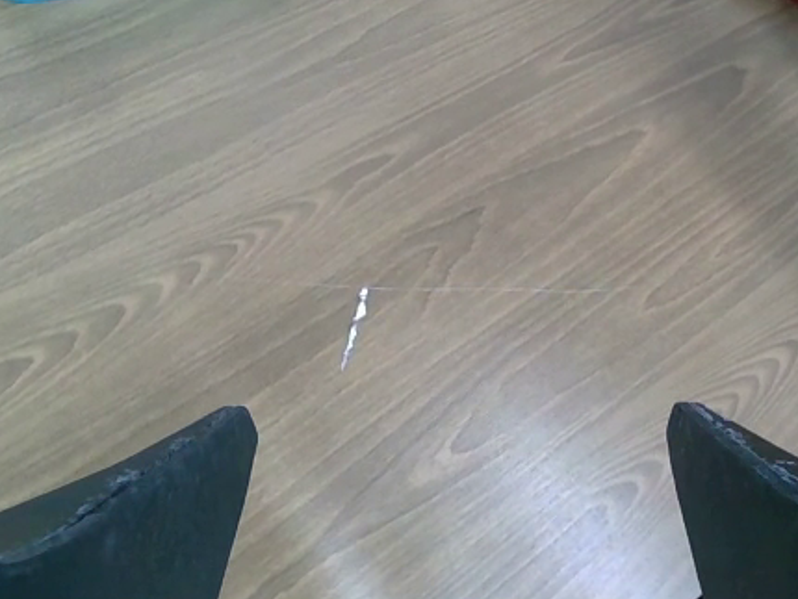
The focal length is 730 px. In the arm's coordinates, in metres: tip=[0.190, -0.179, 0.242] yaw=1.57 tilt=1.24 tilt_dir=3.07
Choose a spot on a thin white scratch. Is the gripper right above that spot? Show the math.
Thin white scratch: pixel (362, 293)
Spot straight below the gripper: (368, 531)
Error right in the picture ≈ -0.008 m
Error up in the picture ≈ 0.131 m
Picture right, in the arm's axes = (cos(yaw), sin(yaw)) = (cos(1.57), sin(1.57)) = (0.001, 1.000)
Picture up, in the arm's axes = (-sin(yaw), cos(yaw)) = (-1.000, 0.001)
Move = error right * picture right + error up * picture up = -0.008 * (0.001, 1.000) + 0.131 * (-1.000, 0.001) = (-0.131, -0.008) m
Goal = tip + move = (0.190, -0.179) + (-0.131, -0.008) = (0.059, -0.187) m
Distance to move = sqrt((-0.131)^2 + (-0.008)^2) = 0.131 m
Lined up (within 0.02 m)? 0.131 >= 0.02, so no
